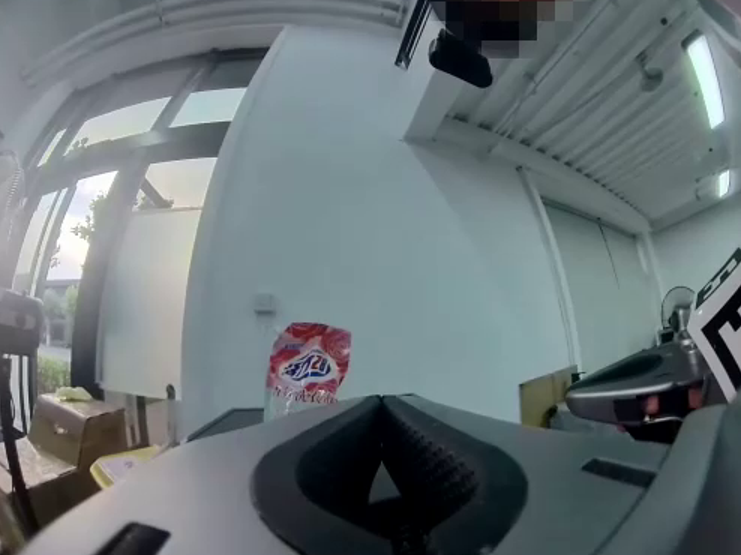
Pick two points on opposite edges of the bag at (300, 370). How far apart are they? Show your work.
True span ≈ 20.7 cm
Edge pixels: (267, 370), (347, 370)
Span in the image = 347 - 267 = 80 px
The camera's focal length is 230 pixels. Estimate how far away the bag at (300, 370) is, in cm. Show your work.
Depth = focal length · true span / span in the image = 230 · 20.7 / 80 = 59.5 cm
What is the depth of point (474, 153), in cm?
177.4
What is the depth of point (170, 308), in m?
1.175
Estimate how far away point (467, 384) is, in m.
1.193
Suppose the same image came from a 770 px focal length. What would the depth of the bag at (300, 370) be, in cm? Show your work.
Depth = focal length · true span / span in the image = 770 · 20.7 / 80 = 199.2 cm
